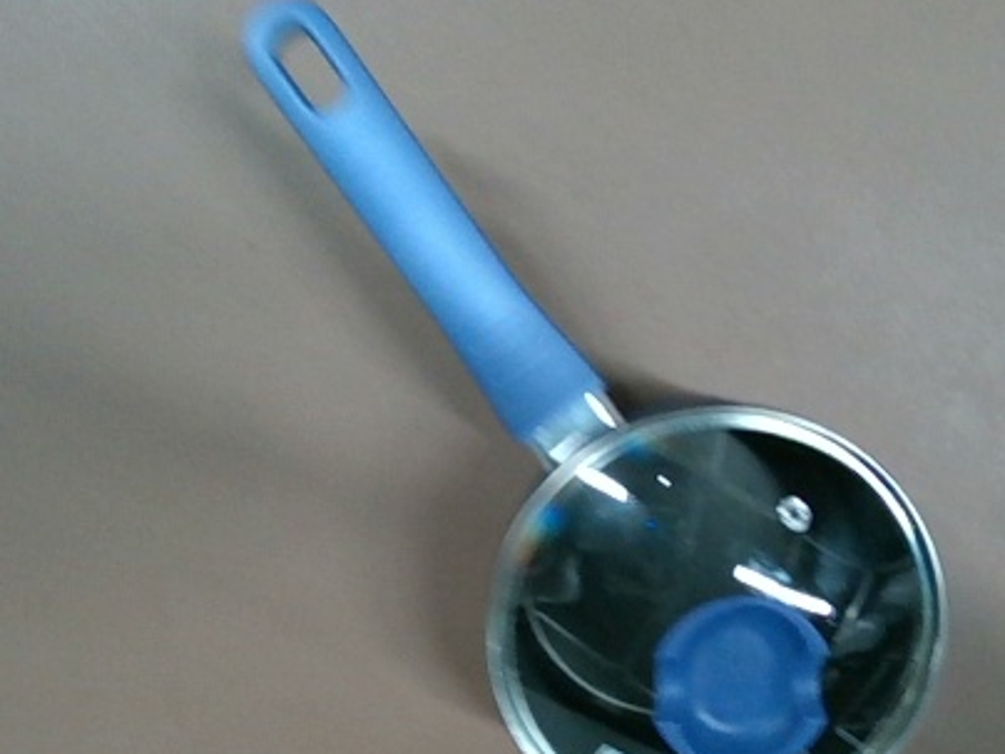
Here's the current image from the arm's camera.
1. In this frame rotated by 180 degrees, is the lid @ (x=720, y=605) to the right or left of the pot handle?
Left
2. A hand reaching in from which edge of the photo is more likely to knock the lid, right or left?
Right
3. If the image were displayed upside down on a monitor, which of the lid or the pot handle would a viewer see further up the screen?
The lid
